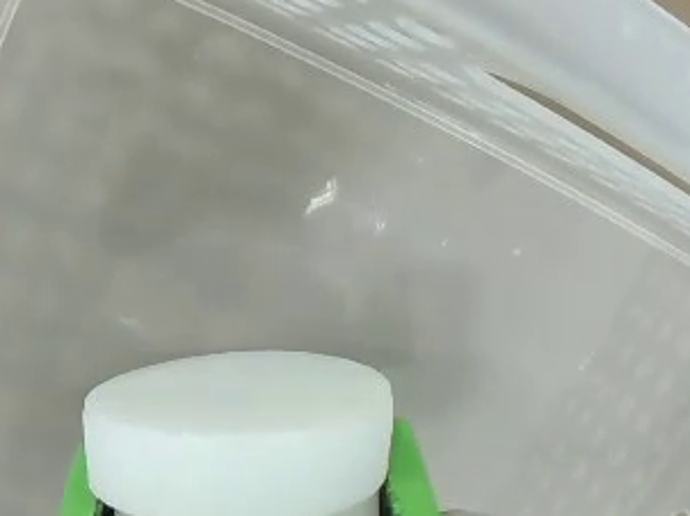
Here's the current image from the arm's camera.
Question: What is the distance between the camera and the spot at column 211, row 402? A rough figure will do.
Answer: Approx. 5 inches

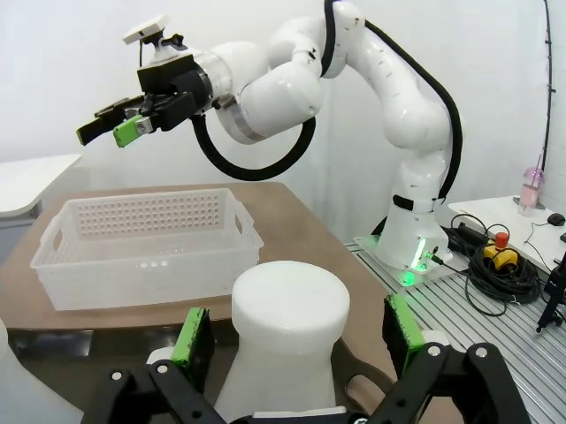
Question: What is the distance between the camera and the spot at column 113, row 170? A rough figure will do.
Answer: Approx. 48 inches

